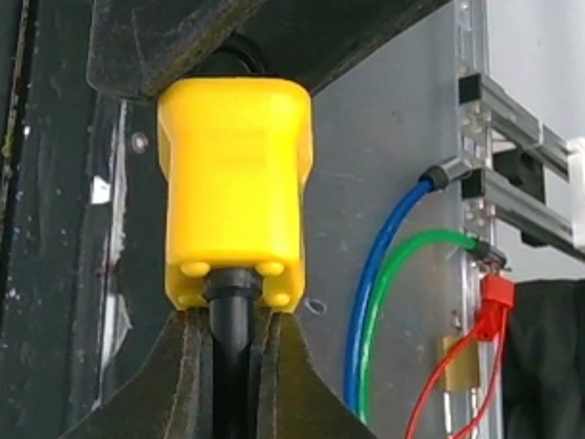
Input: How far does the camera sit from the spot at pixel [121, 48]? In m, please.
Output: 0.132
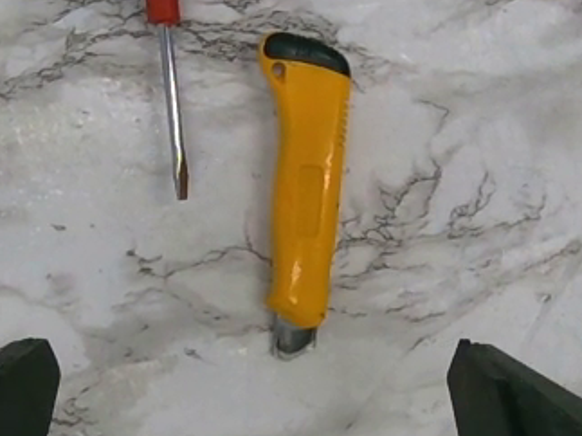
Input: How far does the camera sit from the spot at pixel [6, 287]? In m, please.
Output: 0.311
